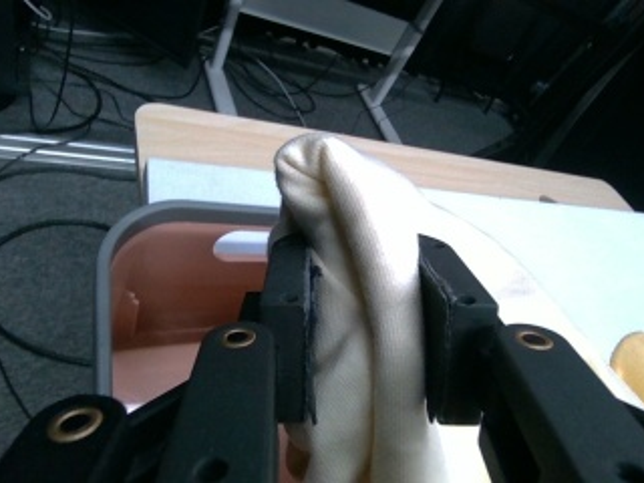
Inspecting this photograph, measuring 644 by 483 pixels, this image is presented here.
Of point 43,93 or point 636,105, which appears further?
point 636,105

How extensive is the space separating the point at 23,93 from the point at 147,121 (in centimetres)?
105.3

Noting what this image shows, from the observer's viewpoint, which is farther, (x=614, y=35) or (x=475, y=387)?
(x=614, y=35)

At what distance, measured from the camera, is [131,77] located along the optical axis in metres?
1.446

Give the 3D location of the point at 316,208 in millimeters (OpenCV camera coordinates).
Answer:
(-1, -7, 96)

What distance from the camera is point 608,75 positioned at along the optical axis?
141.7 cm

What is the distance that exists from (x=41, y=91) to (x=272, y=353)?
4.905ft

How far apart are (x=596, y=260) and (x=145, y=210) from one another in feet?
1.776

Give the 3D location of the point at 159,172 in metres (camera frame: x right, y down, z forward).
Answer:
(-0.123, -0.053, 0.331)

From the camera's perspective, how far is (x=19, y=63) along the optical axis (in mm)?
1115

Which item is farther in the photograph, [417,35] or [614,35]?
[417,35]

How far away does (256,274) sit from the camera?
0.256 metres

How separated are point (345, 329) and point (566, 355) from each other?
0.041m

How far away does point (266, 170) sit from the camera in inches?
16.30

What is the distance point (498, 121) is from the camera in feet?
8.548

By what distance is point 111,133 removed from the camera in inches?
49.53

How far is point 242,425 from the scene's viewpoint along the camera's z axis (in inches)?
2.05

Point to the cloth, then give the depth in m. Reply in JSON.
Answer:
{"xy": [361, 252], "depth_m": 0.090}

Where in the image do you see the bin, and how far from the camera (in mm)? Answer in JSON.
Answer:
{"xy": [164, 292], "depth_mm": 233}
